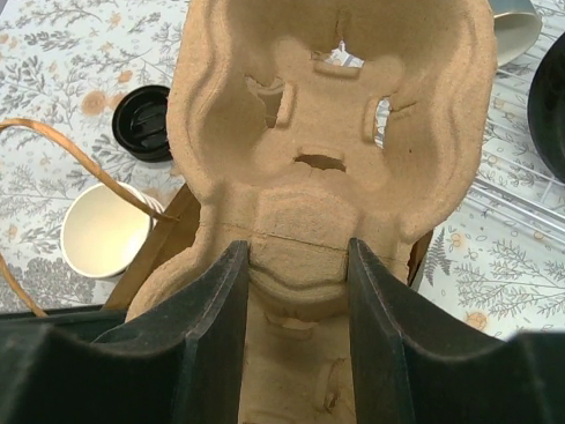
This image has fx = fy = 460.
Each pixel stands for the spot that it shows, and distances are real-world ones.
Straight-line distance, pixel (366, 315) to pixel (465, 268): 15.0 in.
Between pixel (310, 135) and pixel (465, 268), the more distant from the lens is pixel (465, 268).
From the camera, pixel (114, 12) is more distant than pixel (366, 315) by 22.5 in.
